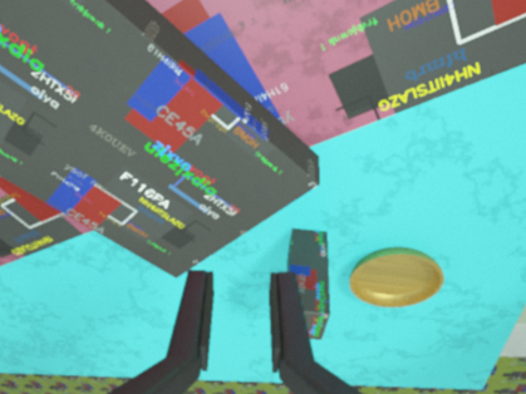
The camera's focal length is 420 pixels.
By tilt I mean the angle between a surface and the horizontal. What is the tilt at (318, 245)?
90°.

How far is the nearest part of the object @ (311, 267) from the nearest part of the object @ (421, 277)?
24 mm.

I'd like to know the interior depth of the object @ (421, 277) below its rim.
9 mm.

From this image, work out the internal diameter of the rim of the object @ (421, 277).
65 mm.

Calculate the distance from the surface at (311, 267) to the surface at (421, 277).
107 mm.

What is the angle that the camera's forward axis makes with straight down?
43°.

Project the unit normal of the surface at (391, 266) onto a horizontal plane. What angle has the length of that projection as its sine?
0°.

